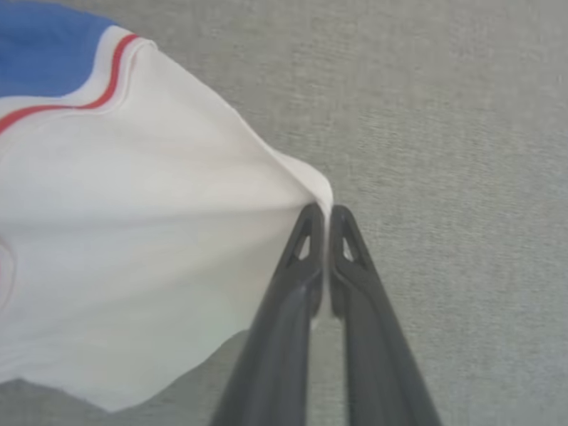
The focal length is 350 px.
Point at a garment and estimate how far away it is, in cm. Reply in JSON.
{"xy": [79, 201], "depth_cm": 12.8}
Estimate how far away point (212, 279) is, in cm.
14.1
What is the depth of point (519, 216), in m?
0.19
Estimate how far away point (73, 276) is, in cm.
12.8
